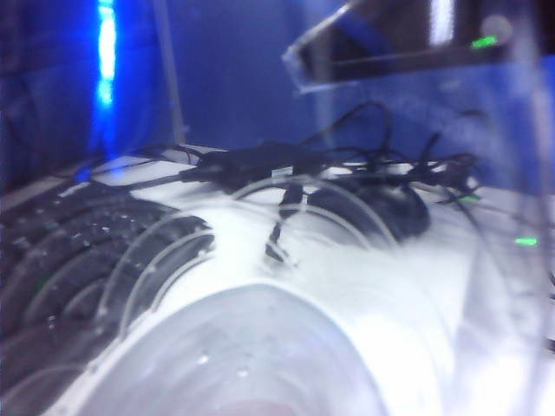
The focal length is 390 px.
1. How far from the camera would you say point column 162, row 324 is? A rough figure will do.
24 centimetres.
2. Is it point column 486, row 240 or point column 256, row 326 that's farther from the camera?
Point column 486, row 240.
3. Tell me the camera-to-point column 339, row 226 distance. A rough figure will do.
35 centimetres.
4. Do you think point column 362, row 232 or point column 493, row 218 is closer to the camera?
Point column 362, row 232.
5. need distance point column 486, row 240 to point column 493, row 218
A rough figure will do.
4 centimetres.
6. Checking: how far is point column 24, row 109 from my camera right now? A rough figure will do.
45 centimetres.
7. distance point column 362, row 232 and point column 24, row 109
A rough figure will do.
40 centimetres.
